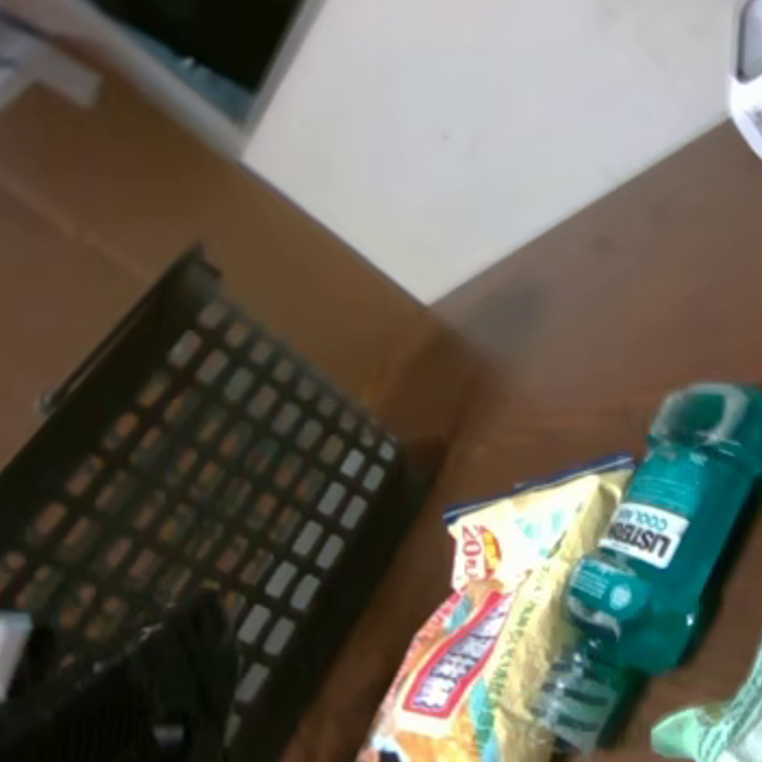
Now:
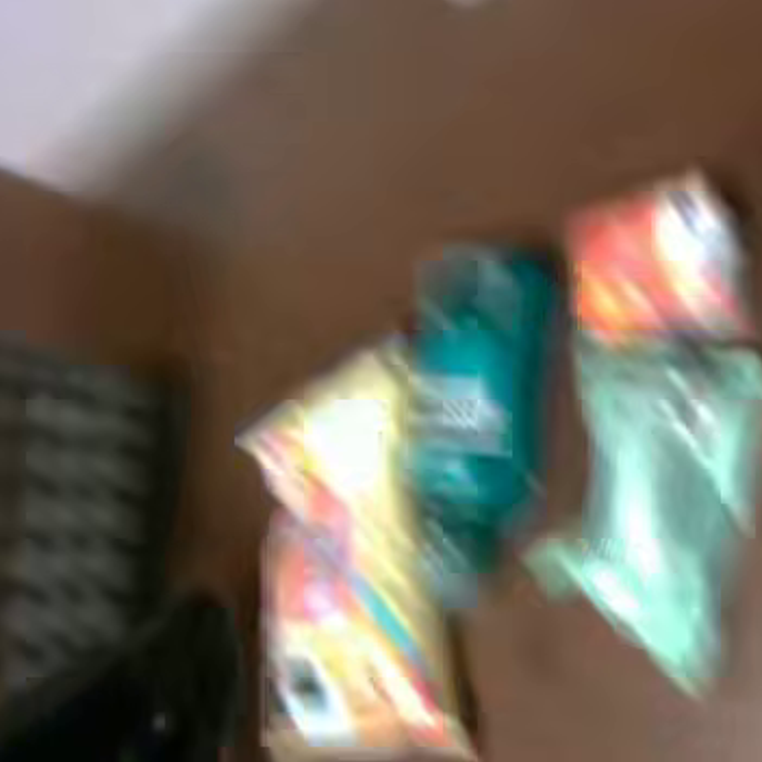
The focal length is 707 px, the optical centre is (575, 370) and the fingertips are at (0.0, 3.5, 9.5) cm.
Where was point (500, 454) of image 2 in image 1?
[674, 600]
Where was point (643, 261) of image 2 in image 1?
out of view
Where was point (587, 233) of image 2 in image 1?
out of view
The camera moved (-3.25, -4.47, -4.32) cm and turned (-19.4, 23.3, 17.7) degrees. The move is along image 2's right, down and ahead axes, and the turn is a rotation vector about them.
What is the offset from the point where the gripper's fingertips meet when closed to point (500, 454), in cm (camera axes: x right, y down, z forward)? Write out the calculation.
In image 1: (674, 600)
Lens distortion: small
With the camera's turn undone = (674, 600) rotated by (19.4, -23.3, -17.7) degrees = (413, 360)
Parallax in y = 360 - 454 = -94 px
Pixels from centre = 360 - 370 = -10 px
Depth = (focal length · move down - pixels from centre · move ahead) / parallax = (707 · (-4.47) - (-10) · (-4.32)) / (-94) = (-3160.29 - 43.2) / (-94) = -3203.49 / (-94) = 34.1 cm
Right of the camera = (x - centre x) · depth / focal length = (500 - 575) · 34.1 / 707 = -3.6 cm
Down from the camera = (y - centre y) · depth / focal length = (454 - 370) · 34.1 / 707 = 4.1 cm
Offset = (right, down, depth) - fingertips = (-3.6, 4.1, 34.1) - (0.0, 3.5, 9.5) = (-3.6, 0.6, 24.6) cm
Would the fingertips close on that exact spot? no
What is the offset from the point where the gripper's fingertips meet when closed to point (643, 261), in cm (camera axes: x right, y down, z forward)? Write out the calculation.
In image 1: out of view, so can't triangulate
Estimated depth ≈ 30.3 cm
Right of the camera = (x - centre x) · depth / focal length = (643 - 575) · 30.3 / 707 = 2.9 cm
Down from the camera = (y - centre y) · depth / focal length = (261 - 370) · 30.3 / 707 = -4.7 cm
Offset = (right, down, depth) - fingertips = (2.9, -4.7, 30.3) - (0.0, 3.5, 9.5) = (2.9, -8.2, 20.8) cm
Would the fingertips close on that exact spot? no
